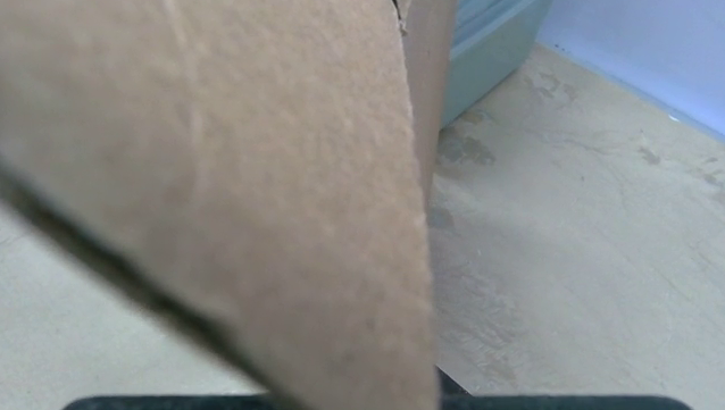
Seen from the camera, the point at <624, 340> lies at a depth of 33.8cm.
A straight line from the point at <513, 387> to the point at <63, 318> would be 31.4cm long.
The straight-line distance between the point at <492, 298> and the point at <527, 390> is 7.0cm.
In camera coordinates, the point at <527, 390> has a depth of 31.8cm.
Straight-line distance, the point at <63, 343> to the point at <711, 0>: 60.4cm.
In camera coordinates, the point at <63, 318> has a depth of 35.2cm.
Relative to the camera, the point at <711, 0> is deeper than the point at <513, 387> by 12.1cm.
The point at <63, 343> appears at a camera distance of 34.0cm.
